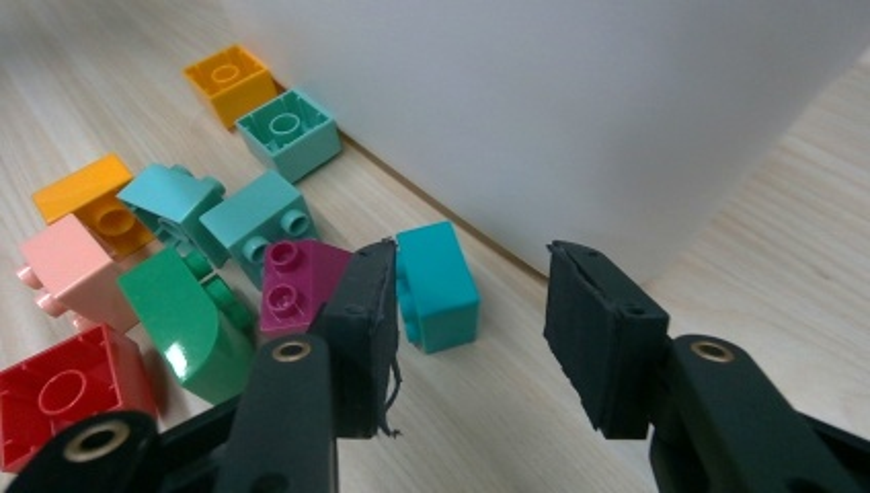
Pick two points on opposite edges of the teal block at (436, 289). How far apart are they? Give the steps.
True size: about 4.1 cm
Edges: (420, 229), (451, 346)
Size in the image = sqrt((451 - 420)^2 + (346 - 229)^2) = 121 px
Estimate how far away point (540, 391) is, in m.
0.146
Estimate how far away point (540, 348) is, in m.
0.155
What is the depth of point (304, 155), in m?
0.192
